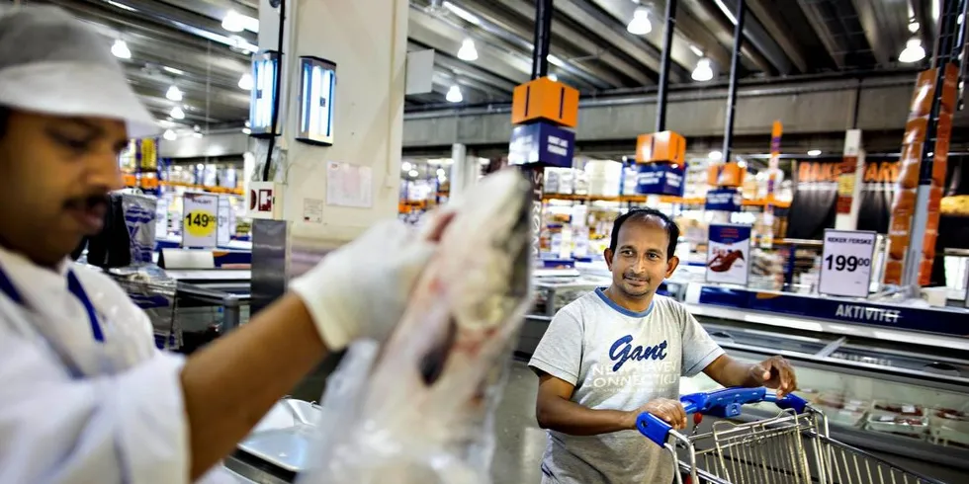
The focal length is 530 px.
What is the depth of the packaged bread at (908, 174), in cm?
661.3
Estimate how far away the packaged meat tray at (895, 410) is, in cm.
368.4
